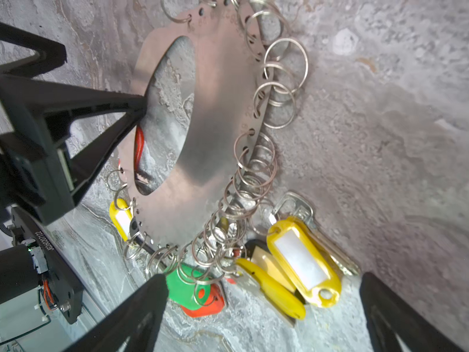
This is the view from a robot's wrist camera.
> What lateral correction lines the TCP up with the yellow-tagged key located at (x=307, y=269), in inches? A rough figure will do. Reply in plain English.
Taken left-right from the claw, the yellow-tagged key located at (x=307, y=269) is located 1 inch right.
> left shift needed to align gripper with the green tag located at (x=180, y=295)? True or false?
True
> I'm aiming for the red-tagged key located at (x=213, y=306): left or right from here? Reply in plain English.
In this image, the red-tagged key located at (x=213, y=306) sits on the gripper's left.
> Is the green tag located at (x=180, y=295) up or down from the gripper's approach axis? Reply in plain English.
To aim directly at the green tag located at (x=180, y=295), the end effector must shift, in its own frame, down.
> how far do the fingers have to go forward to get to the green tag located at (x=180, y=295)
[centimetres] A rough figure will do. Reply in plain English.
The along-axis distance from the fingertips to the green tag located at (x=180, y=295) works out to 3 centimetres.
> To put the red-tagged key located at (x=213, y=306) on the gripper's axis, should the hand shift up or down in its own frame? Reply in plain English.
To aim directly at the red-tagged key located at (x=213, y=306), the end effector must shift, in its own frame, down.
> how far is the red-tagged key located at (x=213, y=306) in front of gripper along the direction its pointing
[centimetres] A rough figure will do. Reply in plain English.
Ignoring sideways offset, the red-tagged key located at (x=213, y=306) is ahead of the fingertips along the gripper's axis by 3 centimetres.
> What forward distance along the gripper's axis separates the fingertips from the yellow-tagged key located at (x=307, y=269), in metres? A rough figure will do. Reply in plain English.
Only counting the approach direction, the yellow-tagged key located at (x=307, y=269) is forward of the fingertip plane by 0.01 metres.
